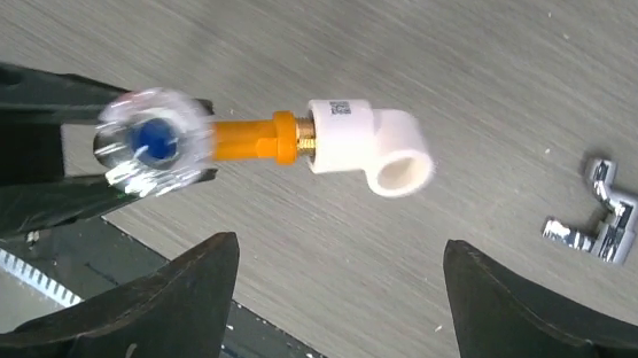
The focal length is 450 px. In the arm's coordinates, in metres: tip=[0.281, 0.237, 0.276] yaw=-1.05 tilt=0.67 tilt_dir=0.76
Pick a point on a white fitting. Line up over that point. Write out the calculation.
White fitting: at (382, 144)
Spot straight below the gripper: (396, 150)
Offset right in the image: about 0.007 m (as if seen from straight overhead; perspective puts the point's pixel left of the landing spot)
Offset up in the image: about 0.027 m
Image right, in the arm's axes = (cos(yaw), sin(yaw)) = (cos(-1.05), sin(-1.05)) = (0.498, -0.867)
Image up, in the arm's axes = (-sin(yaw), cos(yaw)) = (0.867, 0.498)
Move = offset right * image right + offset up * image up = 0.007 * (0.498, -0.867) + 0.027 * (0.867, 0.498) = (0.027, 0.007) m
New position = tip + move = (0.281, 0.237) + (0.027, 0.007) = (0.308, 0.244) m
Length of the move = sqrt(0.027^2 + 0.007^2) = 0.028 m
Lined up to begin with (within 0.02 m)? 0.028 >= 0.02, so no
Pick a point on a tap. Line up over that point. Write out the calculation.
Tap: at (612, 241)
Spot straight below the gripper: (396, 150)
Offset right in the image: about 0.178 m
Offset up in the image: about -0.065 m
Image right, in the arm's axes = (cos(yaw), sin(yaw)) = (cos(-1.05), sin(-1.05)) = (0.498, -0.867)
Image up, in the arm's axes = (-sin(yaw), cos(yaw)) = (0.867, 0.498)
Move = offset right * image right + offset up * image up = 0.178 * (0.498, -0.867) + (-0.065) * (0.867, 0.498) = (0.032, -0.187) m
New position = tip + move = (0.281, 0.237) + (0.032, -0.187) = (0.313, 0.050) m
Length of the move = sqrt(0.032^2 + (-0.187)^2) = 0.190 m
Lined up to begin with (within 0.02 m)? 0.190 >= 0.02, so no
